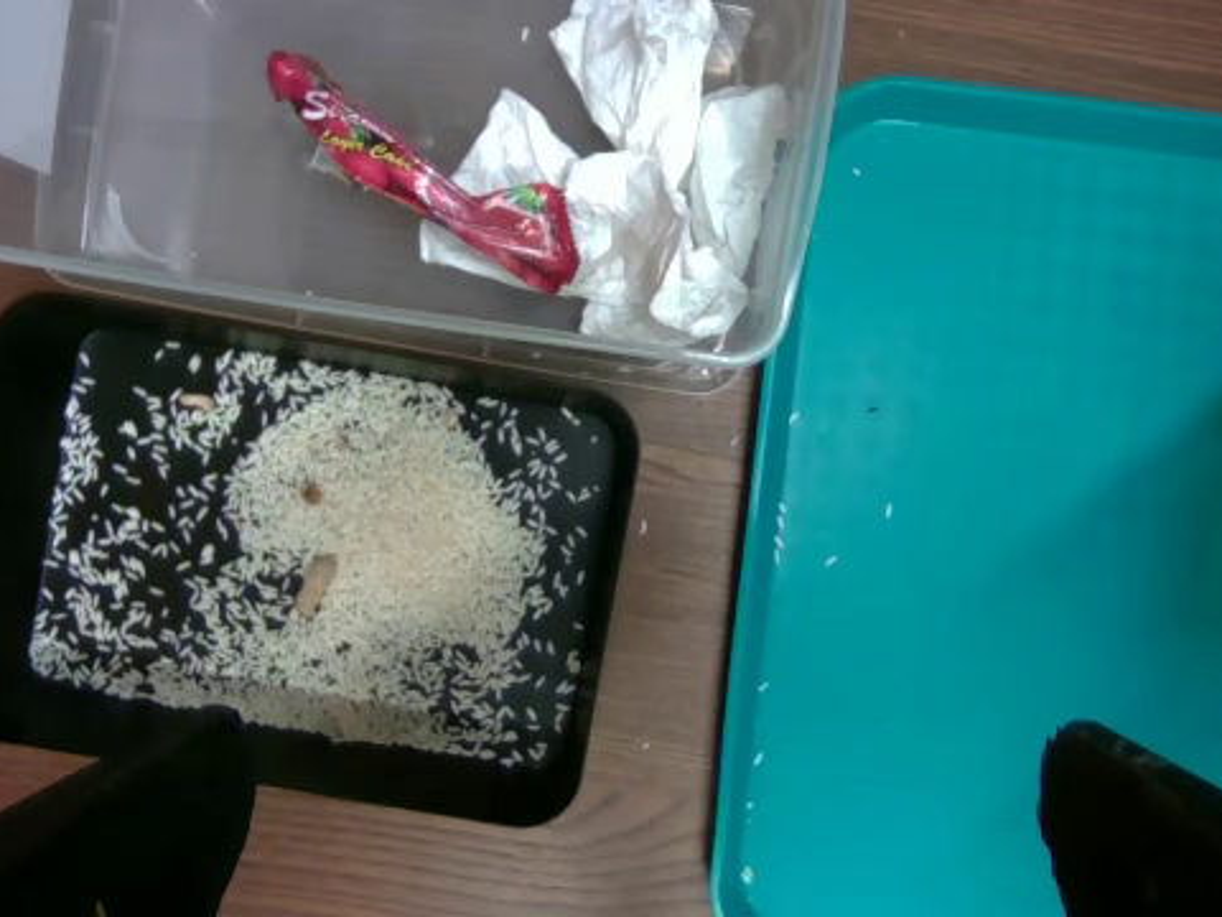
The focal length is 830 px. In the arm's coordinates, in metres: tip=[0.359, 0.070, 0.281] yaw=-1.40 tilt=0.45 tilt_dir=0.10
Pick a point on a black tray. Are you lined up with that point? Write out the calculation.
Black tray: at (6, 704)
Where the gripper would land: (627, 531)
Error right in the picture: about -0.280 m
Error up in the picture: about -0.082 m
Picture right, in the arm's axes = (cos(yaw), sin(yaw)) = (cos(-1.40), sin(-1.40)) = (0.170, -0.985)
Picture up, in the arm's axes = (-sin(yaw), cos(yaw)) = (0.985, 0.170)
Move = error right * picture right + error up * picture up = -0.280 * (0.170, -0.985) + (-0.082) * (0.985, 0.170) = (-0.128, 0.262) m
New position = tip + move = (0.359, 0.070) + (-0.128, 0.262) = (0.231, 0.332) m
Length of the move = sqrt((-0.128)^2 + 0.262^2) = 0.292 m
Lined up (within 0.02 m)? 0.292 >= 0.02, so no
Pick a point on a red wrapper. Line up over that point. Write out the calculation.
Red wrapper: at (510, 220)
Where the gripper would land: (627, 531)
Error right in the picture: about -0.050 m
Error up in the picture: about 0.131 m
Picture right, in the arm's axes = (cos(yaw), sin(yaw)) = (cos(-1.40), sin(-1.40)) = (0.170, -0.985)
Picture up, in the arm's axes = (-sin(yaw), cos(yaw)) = (0.985, 0.170)
Move = error right * picture right + error up * picture up = -0.050 * (0.170, -0.985) + 0.131 * (0.985, 0.170) = (0.121, 0.072) m
New position = tip + move = (0.359, 0.070) + (0.121, 0.072) = (0.480, 0.142) m
Length of the move = sqrt(0.121^2 + 0.072^2) = 0.141 m
Lined up to begin with (within 0.02 m)? 0.141 >= 0.02, so no
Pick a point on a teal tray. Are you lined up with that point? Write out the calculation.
Teal tray: at (1052, 368)
Where the gripper would land: (627, 531)
Error right in the picture: about 0.197 m
Error up in the picture: about 0.079 m
Picture right, in the arm's axes = (cos(yaw), sin(yaw)) = (cos(-1.40), sin(-1.40)) = (0.170, -0.985)
Picture up, in the arm's axes = (-sin(yaw), cos(yaw)) = (0.985, 0.170)
Move = error right * picture right + error up * picture up = 0.197 * (0.170, -0.985) + 0.079 * (0.985, 0.170) = (0.111, -0.181) m
New position = tip + move = (0.359, 0.070) + (0.111, -0.181) = (0.470, -0.111) m
Length of the move = sqrt(0.111^2 + (-0.181)^2) = 0.212 m
Lined up (within 0.02 m)? 0.212 >= 0.02, so no
